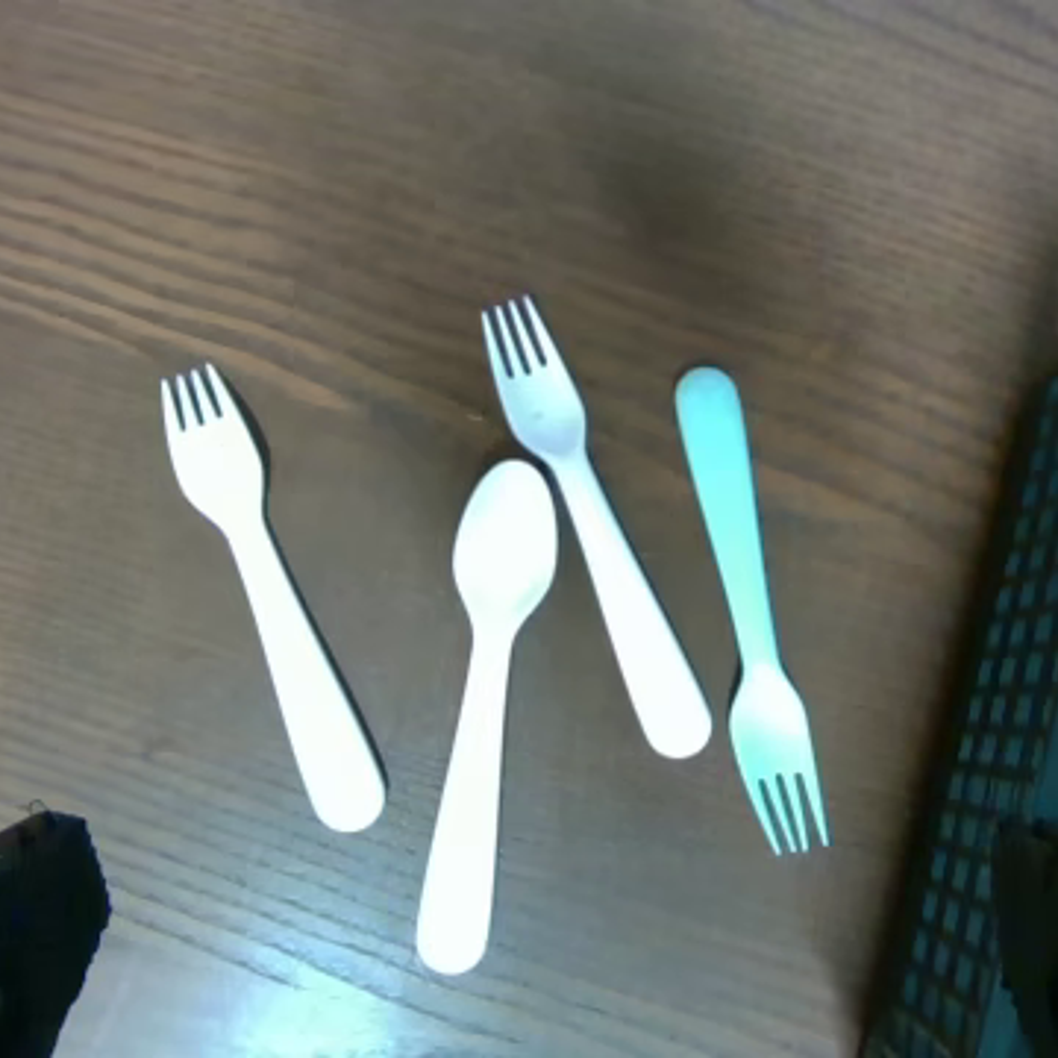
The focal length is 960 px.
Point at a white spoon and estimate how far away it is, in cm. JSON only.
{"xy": [506, 530], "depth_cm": 31.1}
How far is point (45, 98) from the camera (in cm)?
33.1
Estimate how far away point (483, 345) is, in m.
0.328
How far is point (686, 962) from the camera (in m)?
0.301
